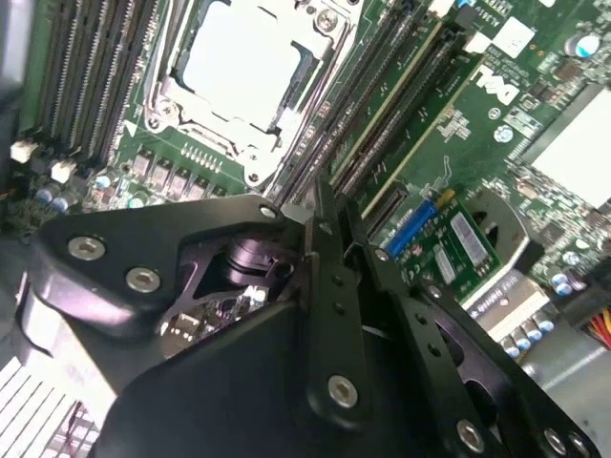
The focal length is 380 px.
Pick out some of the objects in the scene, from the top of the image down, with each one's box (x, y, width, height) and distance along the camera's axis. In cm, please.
black RAM slot: [93, 0, 65, 164]; 18.1 cm
black RAM slot: [58, 0, 44, 148]; 16.4 cm
black RAM slot: [75, 0, 58, 162]; 17.5 cm
black RAM slot: [37, 0, 39, 135]; 16.6 cm
green motherboard: [9, 0, 602, 302]; 17.2 cm
cylindrical capacitor: [564, 32, 37, 26]; 15.0 cm
black RAM slot: [336, 33, 128, 163]; 16.5 cm
cylindrical capacitor: [95, 170, 24, 20]; 19.9 cm
black RAM slot: [364, 181, 45, 59]; 19.0 cm
cylindrical capacitor: [34, 183, 27, 22]; 20.5 cm
cylindrical capacitor: [127, 191, 22, 18]; 20.5 cm
cylindrical capacitor: [51, 193, 27, 21]; 20.7 cm
small green circuit board: [397, 198, 104, 104]; 16.3 cm
cylindrical capacitor: [532, 311, 23, 22]; 22.9 cm
cylindrical capacitor: [521, 320, 22, 22]; 23.3 cm
cylindrical capacitor: [511, 327, 20, 24]; 23.6 cm
cylindrical capacitor: [500, 337, 20, 22]; 24.1 cm

